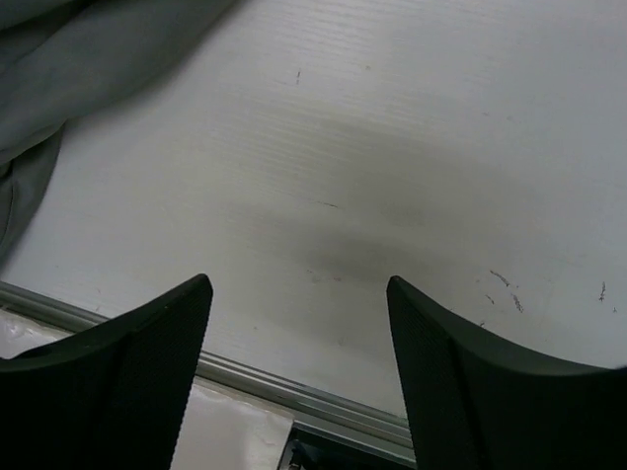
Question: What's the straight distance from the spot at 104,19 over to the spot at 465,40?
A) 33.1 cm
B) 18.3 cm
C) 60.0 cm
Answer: B

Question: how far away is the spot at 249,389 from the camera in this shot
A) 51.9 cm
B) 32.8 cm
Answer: B

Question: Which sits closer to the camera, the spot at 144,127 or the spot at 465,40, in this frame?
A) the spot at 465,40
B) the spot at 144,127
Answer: A

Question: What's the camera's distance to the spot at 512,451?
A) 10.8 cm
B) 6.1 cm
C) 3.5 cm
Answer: B

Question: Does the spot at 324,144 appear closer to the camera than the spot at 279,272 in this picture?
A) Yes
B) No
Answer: A

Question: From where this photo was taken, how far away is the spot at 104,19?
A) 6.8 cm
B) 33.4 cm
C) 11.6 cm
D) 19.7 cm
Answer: D

